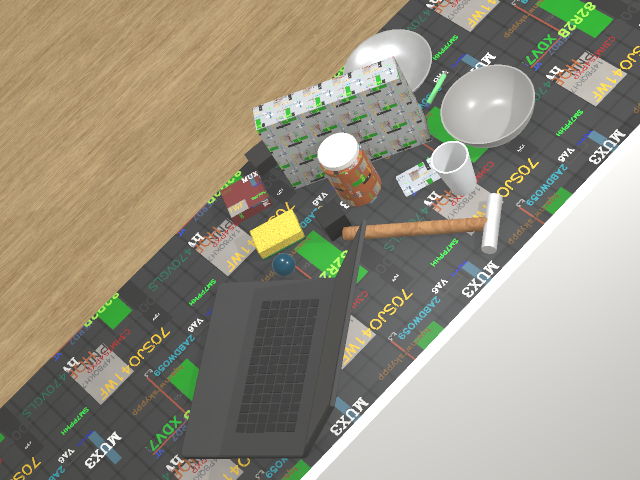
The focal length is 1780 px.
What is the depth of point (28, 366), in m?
4.182
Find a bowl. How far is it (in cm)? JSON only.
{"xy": [488, 106], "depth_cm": 328.6}
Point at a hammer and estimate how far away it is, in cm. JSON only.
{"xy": [442, 226], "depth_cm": 315.3}
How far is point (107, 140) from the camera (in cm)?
448.8
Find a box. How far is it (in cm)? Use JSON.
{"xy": [342, 108], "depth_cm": 318.8}
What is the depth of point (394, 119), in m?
3.233
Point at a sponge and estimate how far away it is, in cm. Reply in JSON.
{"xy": [277, 234], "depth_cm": 327.0}
